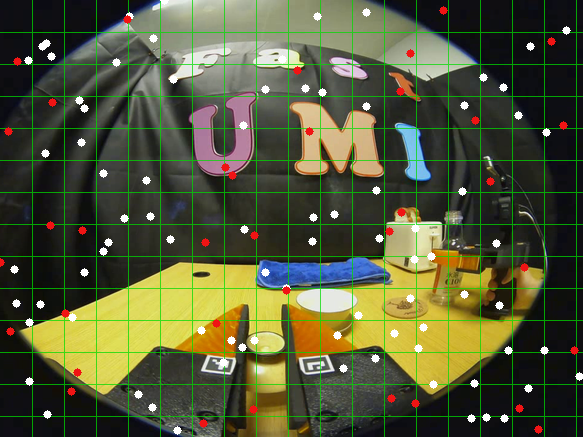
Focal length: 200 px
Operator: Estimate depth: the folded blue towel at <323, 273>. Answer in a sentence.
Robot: It's roughly 0.433 m from the lens.
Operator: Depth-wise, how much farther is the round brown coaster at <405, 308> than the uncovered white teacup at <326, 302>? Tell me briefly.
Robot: Close to 0.037 m.
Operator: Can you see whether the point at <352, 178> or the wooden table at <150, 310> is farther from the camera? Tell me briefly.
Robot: The point at <352, 178>, I'd say.
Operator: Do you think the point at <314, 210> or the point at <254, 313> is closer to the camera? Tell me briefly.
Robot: Going with the point at <254, 313>.
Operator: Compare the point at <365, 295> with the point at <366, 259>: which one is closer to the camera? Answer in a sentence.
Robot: The point at <365, 295> is closer to the camera.
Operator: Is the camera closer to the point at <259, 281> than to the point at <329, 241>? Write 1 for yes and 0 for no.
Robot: 1
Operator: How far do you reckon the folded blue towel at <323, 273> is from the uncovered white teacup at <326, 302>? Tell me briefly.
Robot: Best guess: 0.196 m.
